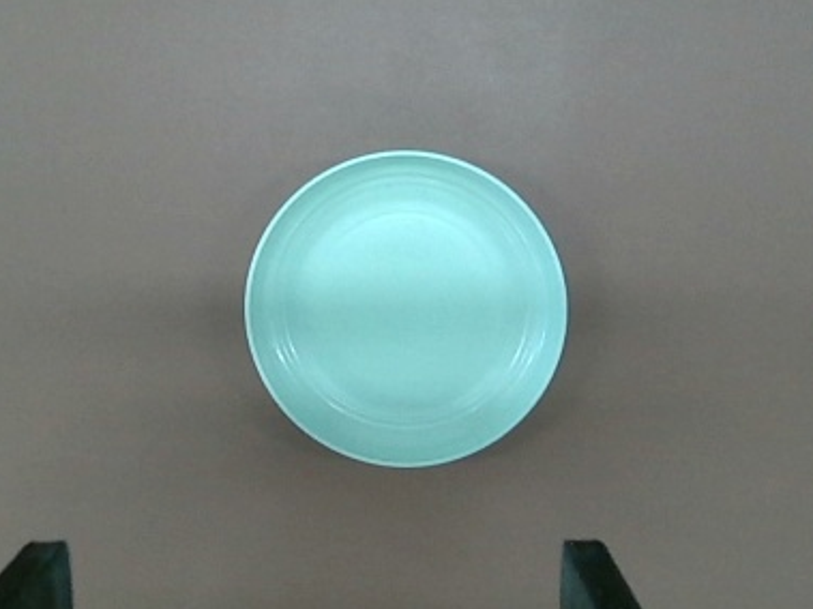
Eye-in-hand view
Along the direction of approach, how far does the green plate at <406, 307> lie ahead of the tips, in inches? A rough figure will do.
Something like 14 in.

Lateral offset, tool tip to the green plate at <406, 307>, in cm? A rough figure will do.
My estimate is 3 cm to the right.

